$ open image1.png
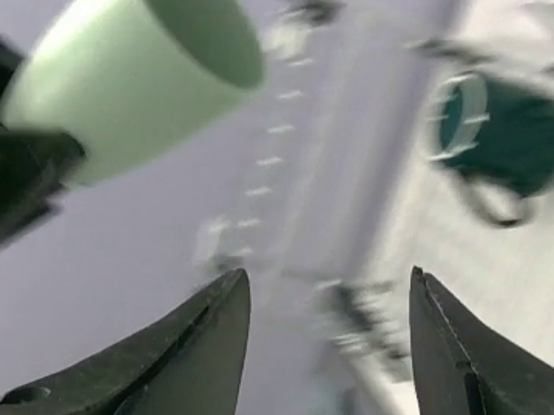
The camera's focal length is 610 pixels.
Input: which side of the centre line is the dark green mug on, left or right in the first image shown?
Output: right
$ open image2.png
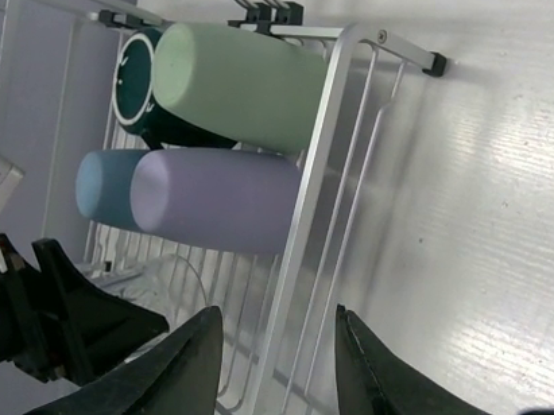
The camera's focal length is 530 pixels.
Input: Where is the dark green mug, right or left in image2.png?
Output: left
